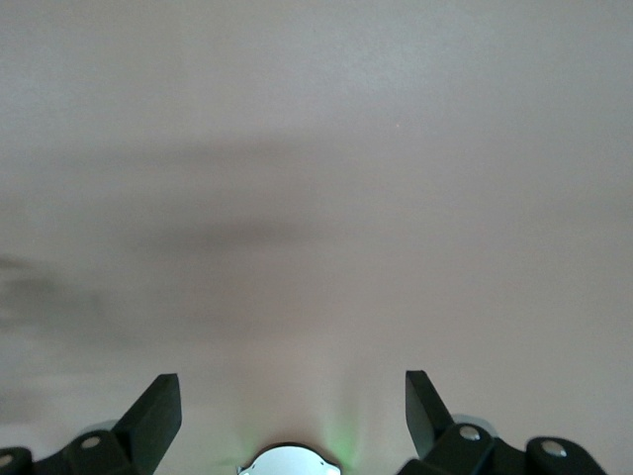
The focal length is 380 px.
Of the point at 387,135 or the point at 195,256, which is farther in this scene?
the point at 195,256

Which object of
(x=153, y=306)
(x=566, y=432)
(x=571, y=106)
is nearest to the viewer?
(x=571, y=106)

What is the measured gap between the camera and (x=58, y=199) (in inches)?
20.63

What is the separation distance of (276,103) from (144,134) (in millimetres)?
177

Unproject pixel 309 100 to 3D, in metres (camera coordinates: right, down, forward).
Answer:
(-0.013, -0.176, 0.484)

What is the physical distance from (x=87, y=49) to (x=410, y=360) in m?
0.631

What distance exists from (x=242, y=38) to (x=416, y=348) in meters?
0.514

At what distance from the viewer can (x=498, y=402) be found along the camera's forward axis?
659mm

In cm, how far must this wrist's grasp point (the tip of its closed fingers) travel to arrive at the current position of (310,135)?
38.8

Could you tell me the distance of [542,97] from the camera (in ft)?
1.595

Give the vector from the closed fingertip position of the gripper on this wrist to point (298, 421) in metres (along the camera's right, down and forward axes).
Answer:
(-0.026, 0.259, 0.505)

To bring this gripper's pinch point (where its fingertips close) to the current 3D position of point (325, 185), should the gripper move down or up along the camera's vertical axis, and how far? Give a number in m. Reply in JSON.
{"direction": "up", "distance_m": 0.133}

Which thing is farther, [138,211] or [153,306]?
[153,306]

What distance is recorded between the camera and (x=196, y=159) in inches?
20.00

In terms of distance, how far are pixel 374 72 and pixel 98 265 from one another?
1.547 ft

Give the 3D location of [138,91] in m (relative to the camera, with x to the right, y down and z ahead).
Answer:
(-0.226, -0.186, 0.478)

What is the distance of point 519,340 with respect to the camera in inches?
24.22

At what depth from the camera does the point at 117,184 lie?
0.518 metres

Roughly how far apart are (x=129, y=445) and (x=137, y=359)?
57.5 centimetres

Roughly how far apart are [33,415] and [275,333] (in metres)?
0.455

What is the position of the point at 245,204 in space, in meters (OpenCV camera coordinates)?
(-0.101, -0.048, 0.530)

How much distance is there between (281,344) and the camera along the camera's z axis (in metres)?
0.612

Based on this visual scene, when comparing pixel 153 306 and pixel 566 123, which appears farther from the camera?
pixel 153 306

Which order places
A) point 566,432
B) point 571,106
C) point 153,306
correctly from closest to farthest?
point 571,106 → point 153,306 → point 566,432

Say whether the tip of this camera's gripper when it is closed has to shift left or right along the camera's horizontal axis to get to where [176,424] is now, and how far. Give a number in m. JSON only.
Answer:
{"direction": "left", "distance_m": 0.044}

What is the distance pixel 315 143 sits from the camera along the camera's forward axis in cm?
50.3

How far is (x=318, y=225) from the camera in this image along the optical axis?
542mm
